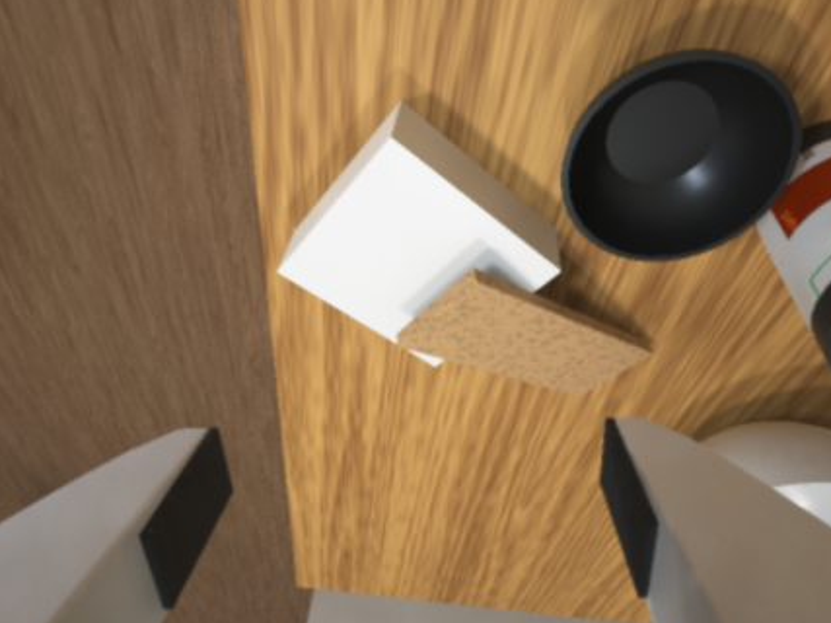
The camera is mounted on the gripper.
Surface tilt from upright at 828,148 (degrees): 0
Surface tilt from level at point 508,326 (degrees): 19
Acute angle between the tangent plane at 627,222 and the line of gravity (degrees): 29
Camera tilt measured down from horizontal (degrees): 46
